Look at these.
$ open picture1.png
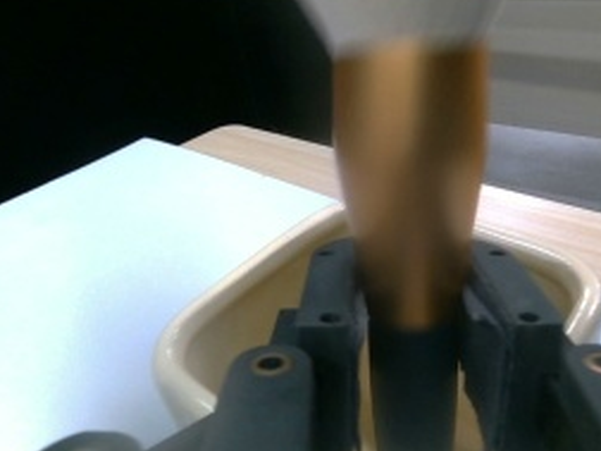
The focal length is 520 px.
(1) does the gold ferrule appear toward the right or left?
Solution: right
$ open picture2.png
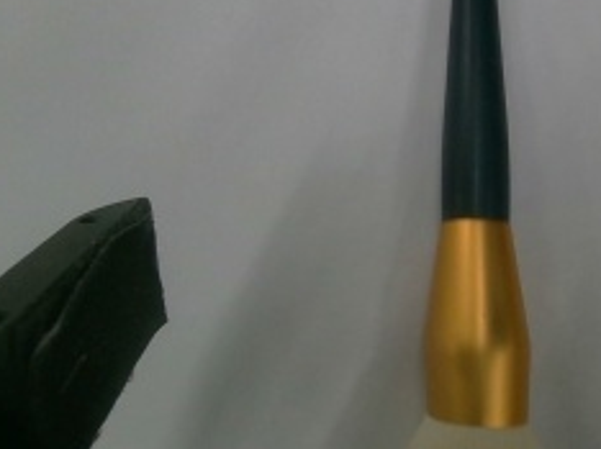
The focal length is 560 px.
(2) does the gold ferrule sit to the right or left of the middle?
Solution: right
